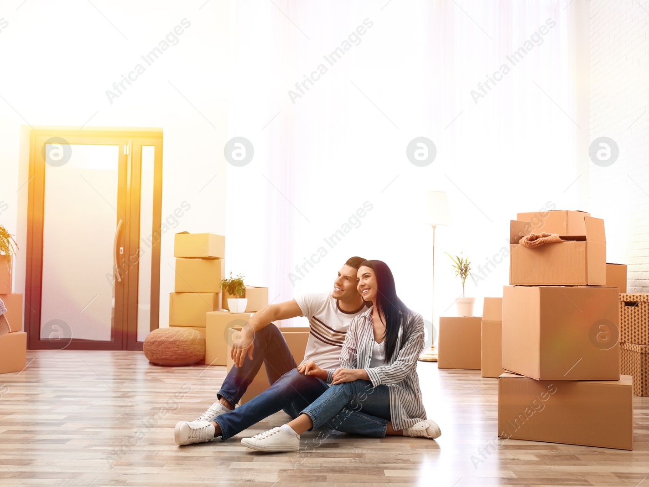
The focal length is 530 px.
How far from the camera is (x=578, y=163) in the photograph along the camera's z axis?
5004 mm

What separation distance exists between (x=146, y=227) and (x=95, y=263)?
25.2 inches

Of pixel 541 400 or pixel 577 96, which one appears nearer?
pixel 541 400

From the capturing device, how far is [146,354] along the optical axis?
4408mm

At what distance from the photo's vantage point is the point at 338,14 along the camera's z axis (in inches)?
207

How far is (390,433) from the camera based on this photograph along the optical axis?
2342 millimetres

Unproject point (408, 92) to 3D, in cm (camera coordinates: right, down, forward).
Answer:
(83, -147, 521)

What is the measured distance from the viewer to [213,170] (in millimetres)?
5193

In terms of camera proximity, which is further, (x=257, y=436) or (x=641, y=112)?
(x=641, y=112)

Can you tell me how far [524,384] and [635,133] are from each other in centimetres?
288

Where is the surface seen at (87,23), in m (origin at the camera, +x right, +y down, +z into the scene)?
(-2.33, -2.17, 5.29)

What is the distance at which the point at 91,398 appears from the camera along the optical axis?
3.04m

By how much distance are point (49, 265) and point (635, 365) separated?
17.2 feet

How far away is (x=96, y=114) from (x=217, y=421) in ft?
13.6

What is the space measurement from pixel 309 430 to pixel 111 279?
3.72m

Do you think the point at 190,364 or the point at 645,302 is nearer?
the point at 645,302

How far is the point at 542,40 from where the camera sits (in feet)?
16.9

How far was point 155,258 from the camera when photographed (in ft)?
17.6

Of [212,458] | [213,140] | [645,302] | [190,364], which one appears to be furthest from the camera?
[213,140]

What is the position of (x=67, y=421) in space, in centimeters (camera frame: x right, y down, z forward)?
(-121, 84, 253)

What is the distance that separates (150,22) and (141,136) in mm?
1116

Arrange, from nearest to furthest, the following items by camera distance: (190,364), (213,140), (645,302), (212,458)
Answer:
(212,458)
(645,302)
(190,364)
(213,140)

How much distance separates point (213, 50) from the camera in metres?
5.24
